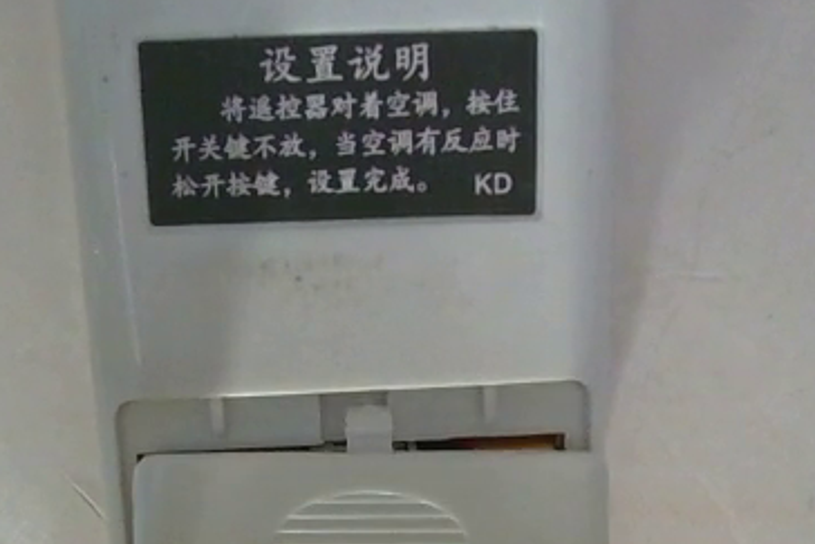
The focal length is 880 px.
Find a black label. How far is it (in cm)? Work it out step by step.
Location: (307, 126)
Endpoints: (146, 133), (535, 121)
Span in pixels = sqrt((535 - 146)^2 + (133 - 121)^2) = 389 px
Physical span: about 3.6 cm
Depth = focal length * physical span / span in pixels = 880 * 3.6 / 389 = 8.1 cm
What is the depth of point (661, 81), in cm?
10.2
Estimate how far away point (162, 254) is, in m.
0.083
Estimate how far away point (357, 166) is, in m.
0.081
